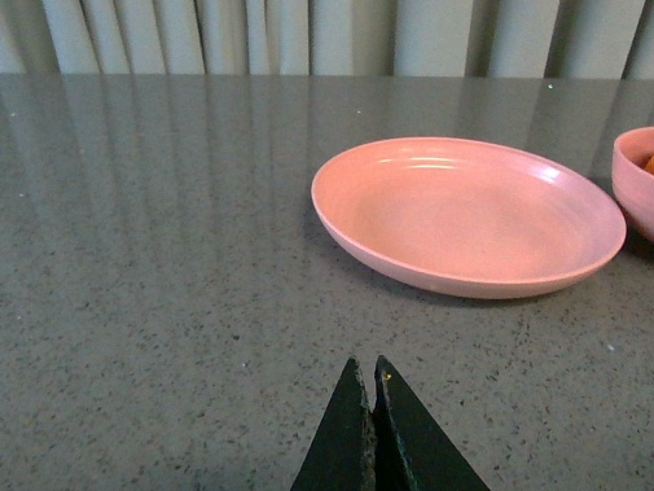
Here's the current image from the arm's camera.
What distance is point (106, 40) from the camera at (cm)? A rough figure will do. 66 cm.
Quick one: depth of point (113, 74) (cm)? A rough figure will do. 70 cm.
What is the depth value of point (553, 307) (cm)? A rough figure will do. 28 cm.
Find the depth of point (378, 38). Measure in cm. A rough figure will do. 70 cm.
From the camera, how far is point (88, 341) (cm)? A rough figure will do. 25 cm.
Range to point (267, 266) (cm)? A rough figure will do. 31 cm.
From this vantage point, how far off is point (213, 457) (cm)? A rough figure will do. 20 cm.
